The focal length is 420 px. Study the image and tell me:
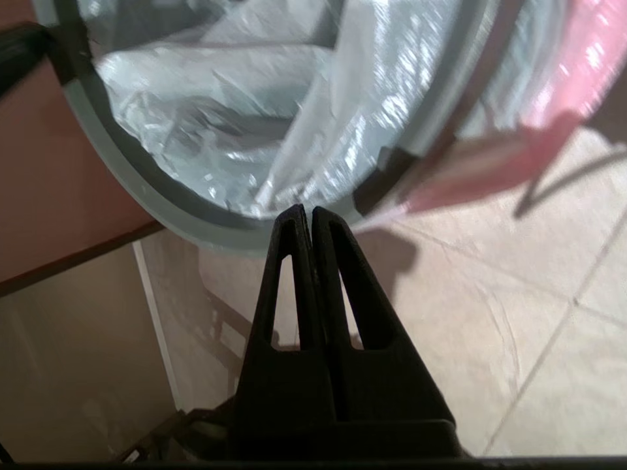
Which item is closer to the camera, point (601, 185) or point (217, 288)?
point (601, 185)

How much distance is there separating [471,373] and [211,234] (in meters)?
0.380

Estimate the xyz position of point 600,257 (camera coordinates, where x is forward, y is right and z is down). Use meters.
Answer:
(0.360, 0.232, 0.018)

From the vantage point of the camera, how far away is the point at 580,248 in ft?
1.204

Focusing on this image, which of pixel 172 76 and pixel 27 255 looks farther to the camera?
pixel 27 255

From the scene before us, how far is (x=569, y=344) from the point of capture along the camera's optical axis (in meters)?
0.399

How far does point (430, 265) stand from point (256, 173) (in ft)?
1.022

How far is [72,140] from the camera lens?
1.968ft

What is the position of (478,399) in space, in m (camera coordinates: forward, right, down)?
(0.481, 0.182, 0.183)

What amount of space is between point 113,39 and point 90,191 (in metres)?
0.479

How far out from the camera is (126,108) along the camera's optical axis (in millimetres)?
240

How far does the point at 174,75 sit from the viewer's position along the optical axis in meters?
0.230

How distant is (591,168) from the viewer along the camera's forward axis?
1.123 ft

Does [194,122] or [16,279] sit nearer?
[194,122]

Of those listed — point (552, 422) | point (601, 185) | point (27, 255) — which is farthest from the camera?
point (27, 255)

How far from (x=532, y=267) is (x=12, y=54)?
0.423 meters

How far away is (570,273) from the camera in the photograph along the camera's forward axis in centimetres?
37.8

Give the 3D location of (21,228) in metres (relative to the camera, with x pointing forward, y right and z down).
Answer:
(0.590, -0.440, -0.011)

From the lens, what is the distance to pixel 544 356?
0.418 m

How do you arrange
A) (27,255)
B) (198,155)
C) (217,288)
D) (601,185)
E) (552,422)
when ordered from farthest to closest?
1. (217,288)
2. (27,255)
3. (552,422)
4. (601,185)
5. (198,155)

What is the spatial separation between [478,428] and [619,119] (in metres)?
0.353

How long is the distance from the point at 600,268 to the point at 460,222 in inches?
4.62

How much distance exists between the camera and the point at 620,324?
0.367 meters
